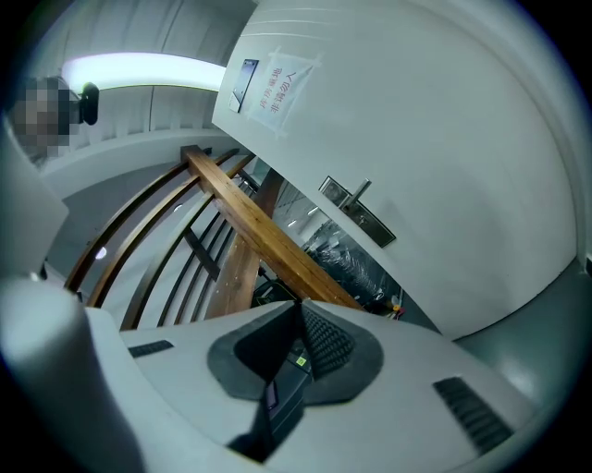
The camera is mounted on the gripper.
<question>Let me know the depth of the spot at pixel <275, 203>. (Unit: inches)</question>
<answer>49.4 in</answer>
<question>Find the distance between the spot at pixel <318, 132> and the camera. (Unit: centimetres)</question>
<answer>43.8 cm</answer>
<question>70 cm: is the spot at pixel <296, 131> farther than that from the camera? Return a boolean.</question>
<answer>False</answer>
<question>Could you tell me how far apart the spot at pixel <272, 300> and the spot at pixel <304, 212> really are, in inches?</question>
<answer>103.2 in</answer>
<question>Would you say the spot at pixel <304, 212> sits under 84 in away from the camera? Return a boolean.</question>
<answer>False</answer>
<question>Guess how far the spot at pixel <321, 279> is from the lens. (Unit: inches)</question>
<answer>29.5 in</answer>
